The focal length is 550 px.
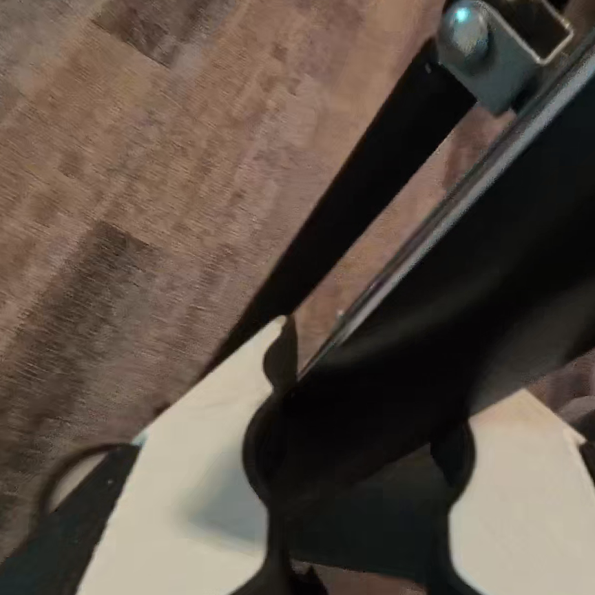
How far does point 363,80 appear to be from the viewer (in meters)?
1.87

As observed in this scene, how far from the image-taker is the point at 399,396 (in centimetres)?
9.4

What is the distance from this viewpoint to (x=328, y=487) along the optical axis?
12.1 centimetres

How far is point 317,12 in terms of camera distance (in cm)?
192.7

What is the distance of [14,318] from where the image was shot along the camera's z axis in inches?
45.12

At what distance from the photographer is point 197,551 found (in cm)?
7.2

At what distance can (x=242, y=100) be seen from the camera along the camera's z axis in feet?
5.35
